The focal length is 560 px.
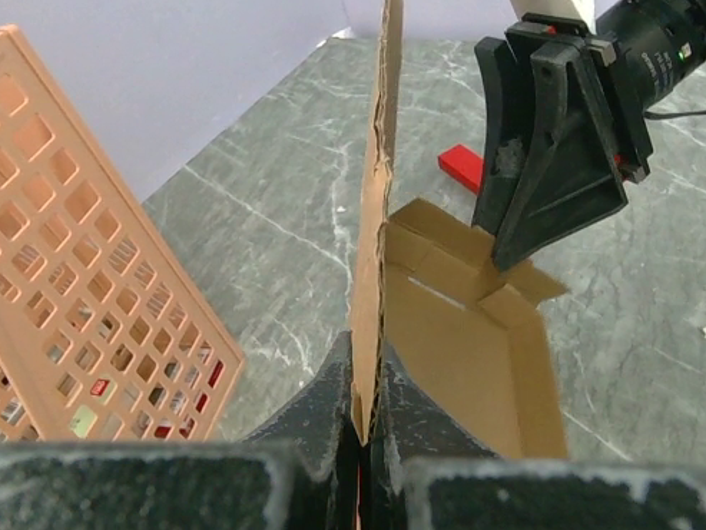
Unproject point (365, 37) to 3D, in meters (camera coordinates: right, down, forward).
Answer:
(0.019, -0.332, 0.826)

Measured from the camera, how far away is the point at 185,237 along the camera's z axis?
59.4 cm

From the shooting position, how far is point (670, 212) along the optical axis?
0.437 m

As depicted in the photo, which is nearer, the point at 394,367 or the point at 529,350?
the point at 394,367

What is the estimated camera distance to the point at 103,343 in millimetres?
319

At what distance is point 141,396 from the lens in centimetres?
34.6

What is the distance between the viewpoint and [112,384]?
12.91 inches

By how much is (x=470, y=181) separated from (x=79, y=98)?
16.42 inches

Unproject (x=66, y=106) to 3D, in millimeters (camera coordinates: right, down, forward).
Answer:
(-147, -81, 292)

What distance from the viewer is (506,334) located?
376mm

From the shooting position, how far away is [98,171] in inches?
12.31

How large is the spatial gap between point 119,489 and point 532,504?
1.02 inches

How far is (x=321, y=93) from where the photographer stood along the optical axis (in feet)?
2.422

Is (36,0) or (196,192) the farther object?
(196,192)

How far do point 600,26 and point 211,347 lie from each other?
1.056ft

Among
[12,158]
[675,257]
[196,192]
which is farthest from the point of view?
[196,192]

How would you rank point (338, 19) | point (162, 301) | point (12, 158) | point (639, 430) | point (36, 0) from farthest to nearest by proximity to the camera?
point (338, 19), point (36, 0), point (162, 301), point (639, 430), point (12, 158)

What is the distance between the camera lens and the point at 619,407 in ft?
1.113

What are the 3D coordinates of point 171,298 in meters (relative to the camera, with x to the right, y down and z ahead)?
(-0.119, 0.022, 0.370)

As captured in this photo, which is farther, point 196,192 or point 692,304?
point 196,192

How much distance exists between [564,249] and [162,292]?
302mm

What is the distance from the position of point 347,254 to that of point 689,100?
0.362 meters

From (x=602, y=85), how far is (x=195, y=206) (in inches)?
18.31
